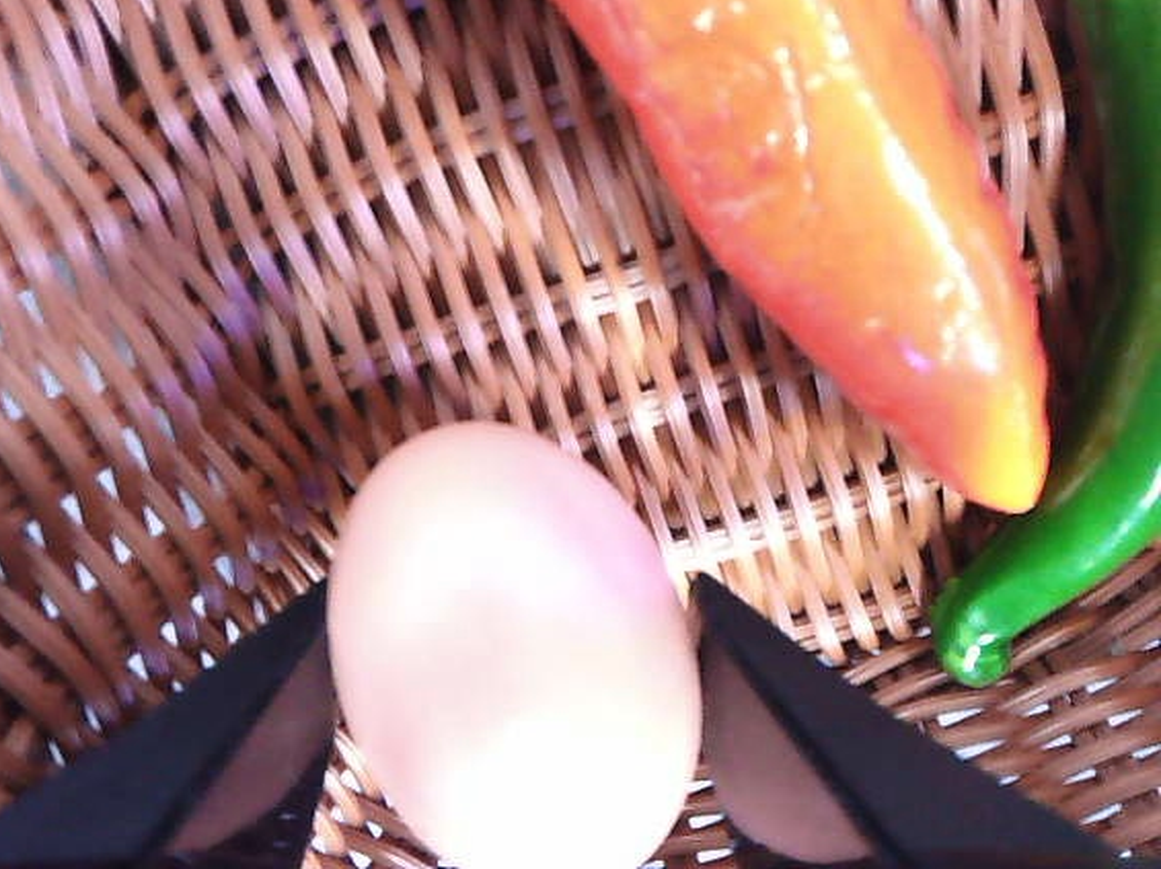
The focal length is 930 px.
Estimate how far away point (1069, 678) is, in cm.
13.4
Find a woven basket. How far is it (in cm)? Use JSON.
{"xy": [249, 185], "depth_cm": 12.8}
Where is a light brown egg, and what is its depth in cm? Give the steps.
Pixel: (514, 654)
Edges: (331, 646), (691, 646)
Size in the image = 691 - 331 = 360 px
True size: about 4.1 cm
Depth = focal length * true size / size in the image = 930 * 4.1 / 360 = 10.6 cm
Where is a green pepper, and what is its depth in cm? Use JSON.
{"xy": [1094, 518], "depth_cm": 11.9}
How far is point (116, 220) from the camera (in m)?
0.116
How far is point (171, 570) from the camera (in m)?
0.117
